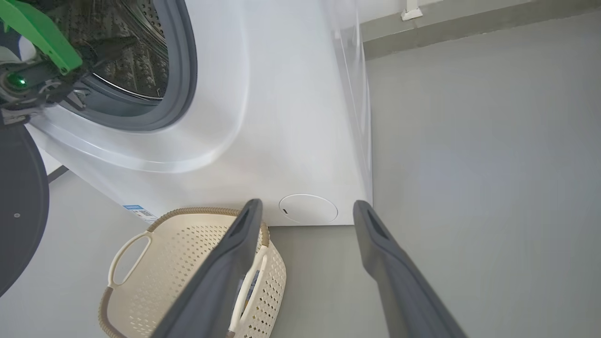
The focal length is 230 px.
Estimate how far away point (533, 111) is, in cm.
46.9
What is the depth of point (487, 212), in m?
0.376
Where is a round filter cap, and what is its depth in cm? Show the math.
Location: (307, 209)
Edges: (280, 209), (337, 209)
Apparent size = 337 - 280 = 57 px
Physical size ≈ 10.5 cm
Depth = focal length × physical size / apparent size = 230 × 10.5 / 57 = 42.4 cm
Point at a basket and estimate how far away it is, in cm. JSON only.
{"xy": [188, 263], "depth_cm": 50.1}
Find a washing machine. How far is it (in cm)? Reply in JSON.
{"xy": [281, 117], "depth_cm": 25.9}
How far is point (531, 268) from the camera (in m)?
0.306
